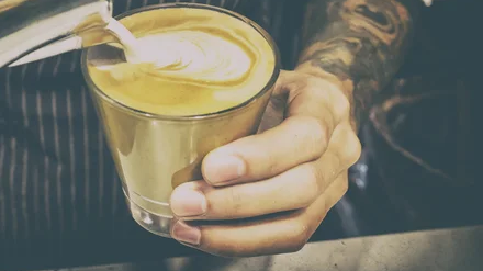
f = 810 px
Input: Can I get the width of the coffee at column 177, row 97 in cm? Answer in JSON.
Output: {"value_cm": 7.9}
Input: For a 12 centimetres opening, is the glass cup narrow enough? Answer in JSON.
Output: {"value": true}
